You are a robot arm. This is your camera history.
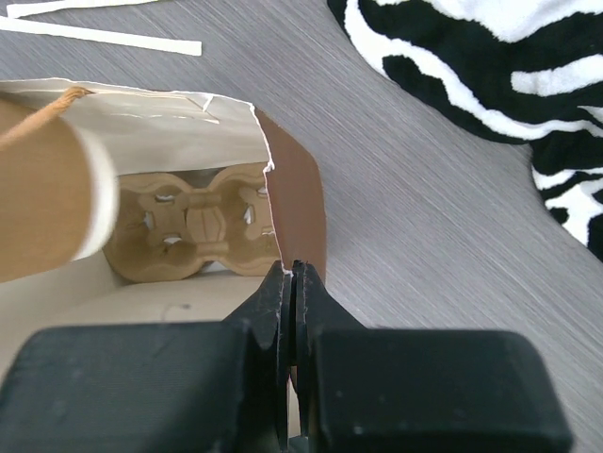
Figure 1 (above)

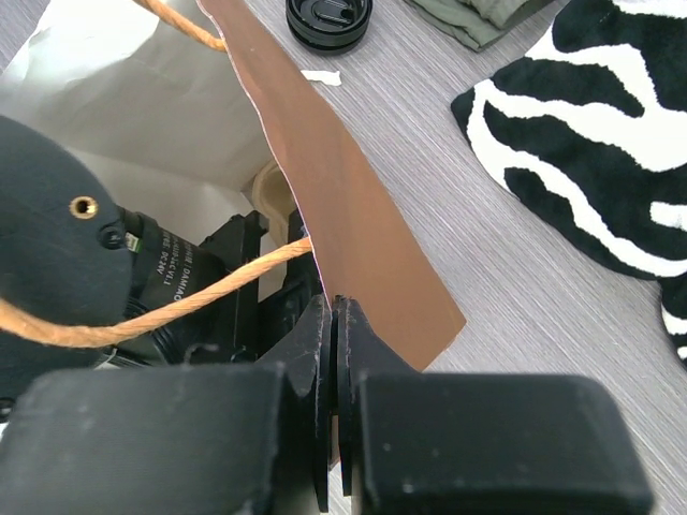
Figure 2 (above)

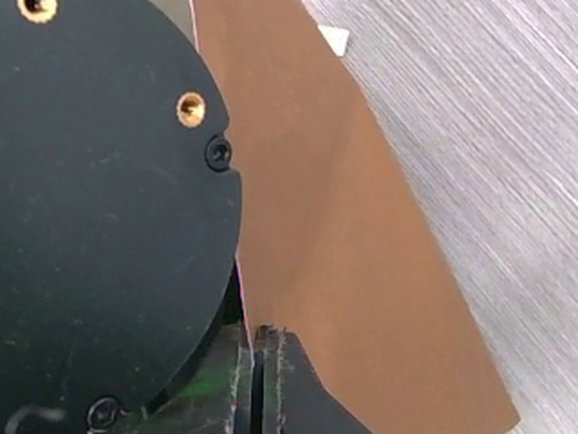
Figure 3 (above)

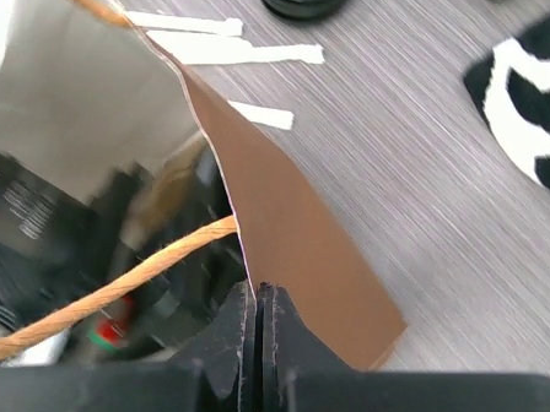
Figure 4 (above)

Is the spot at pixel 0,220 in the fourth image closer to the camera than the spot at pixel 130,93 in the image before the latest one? no
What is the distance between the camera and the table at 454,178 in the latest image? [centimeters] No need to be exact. around 40 cm
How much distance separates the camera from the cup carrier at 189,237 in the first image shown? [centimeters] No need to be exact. around 35 cm
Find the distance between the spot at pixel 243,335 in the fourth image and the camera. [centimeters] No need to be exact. around 10 cm
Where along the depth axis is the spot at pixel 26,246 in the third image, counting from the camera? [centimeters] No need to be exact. around 10 cm
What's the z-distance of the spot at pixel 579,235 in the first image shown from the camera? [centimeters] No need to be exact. around 40 cm
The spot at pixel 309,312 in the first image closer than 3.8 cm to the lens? no
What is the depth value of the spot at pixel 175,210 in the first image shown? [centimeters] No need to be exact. around 35 cm
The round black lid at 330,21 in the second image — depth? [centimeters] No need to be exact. around 44 cm
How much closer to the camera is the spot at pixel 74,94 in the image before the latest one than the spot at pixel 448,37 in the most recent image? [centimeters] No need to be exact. 32 cm
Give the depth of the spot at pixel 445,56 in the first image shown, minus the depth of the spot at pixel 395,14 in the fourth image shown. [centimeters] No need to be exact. -8 cm
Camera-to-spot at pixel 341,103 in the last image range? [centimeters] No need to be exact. around 43 cm
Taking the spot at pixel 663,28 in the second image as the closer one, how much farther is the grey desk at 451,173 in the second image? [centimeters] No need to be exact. around 12 cm
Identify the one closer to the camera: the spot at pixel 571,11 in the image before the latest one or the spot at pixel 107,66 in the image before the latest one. the spot at pixel 107,66 in the image before the latest one
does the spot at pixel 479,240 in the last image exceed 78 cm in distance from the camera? no
